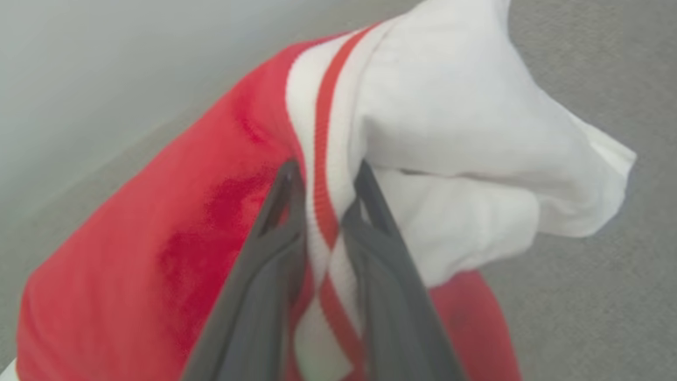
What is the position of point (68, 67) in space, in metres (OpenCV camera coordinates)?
(-0.284, -0.128, 0.432)

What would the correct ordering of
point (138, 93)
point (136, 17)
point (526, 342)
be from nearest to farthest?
point (526, 342) < point (136, 17) < point (138, 93)

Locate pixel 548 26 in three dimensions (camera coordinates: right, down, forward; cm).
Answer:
(16.3, -12.6, 31.7)

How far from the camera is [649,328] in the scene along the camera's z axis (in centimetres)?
23.1

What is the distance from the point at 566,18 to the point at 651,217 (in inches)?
6.44

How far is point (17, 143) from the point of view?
0.466 meters

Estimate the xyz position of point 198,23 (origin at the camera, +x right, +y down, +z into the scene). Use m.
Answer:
(-0.164, -0.194, 0.477)

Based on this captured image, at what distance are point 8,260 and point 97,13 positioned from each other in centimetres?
24.5

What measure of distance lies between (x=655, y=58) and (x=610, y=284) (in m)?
0.174

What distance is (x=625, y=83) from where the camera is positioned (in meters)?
0.288

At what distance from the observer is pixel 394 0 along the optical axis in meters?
0.359

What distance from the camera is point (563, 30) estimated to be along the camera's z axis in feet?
1.027

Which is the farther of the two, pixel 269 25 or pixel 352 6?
pixel 269 25

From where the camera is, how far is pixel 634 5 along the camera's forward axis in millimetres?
315

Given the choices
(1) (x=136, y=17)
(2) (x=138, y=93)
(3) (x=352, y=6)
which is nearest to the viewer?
(3) (x=352, y=6)

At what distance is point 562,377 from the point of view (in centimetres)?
22.8

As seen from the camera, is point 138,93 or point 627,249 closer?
point 627,249

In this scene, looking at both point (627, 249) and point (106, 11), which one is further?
point (106, 11)

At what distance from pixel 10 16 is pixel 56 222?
0.206 metres

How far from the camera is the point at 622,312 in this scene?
235mm

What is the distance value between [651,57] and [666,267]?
15.5cm

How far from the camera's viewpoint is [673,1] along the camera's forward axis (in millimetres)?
313

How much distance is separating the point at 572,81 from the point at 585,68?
17mm
